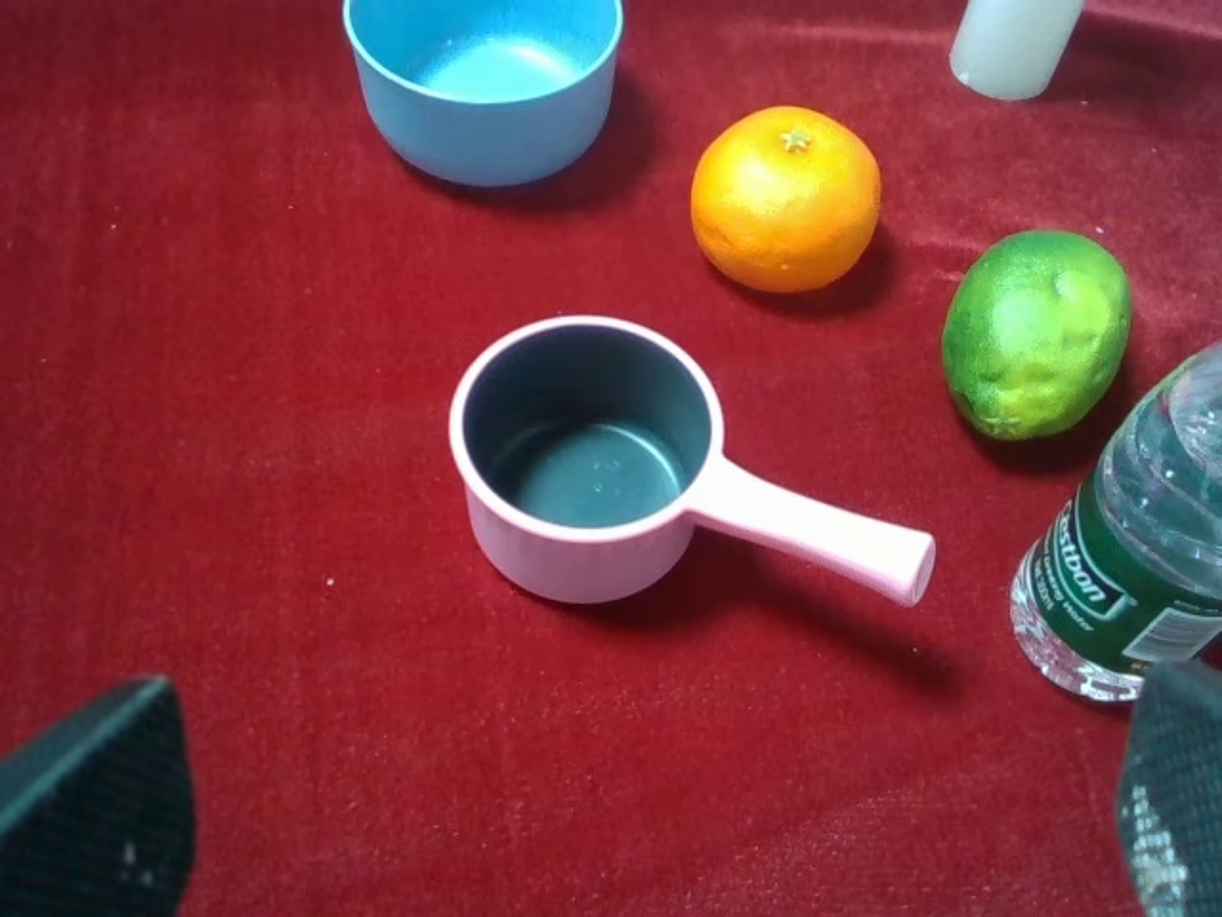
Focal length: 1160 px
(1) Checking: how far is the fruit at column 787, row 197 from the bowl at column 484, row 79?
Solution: About 17.7 cm.
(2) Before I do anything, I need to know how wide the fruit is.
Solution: About 7.5 cm.
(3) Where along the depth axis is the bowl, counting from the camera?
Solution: About 54.4 cm.
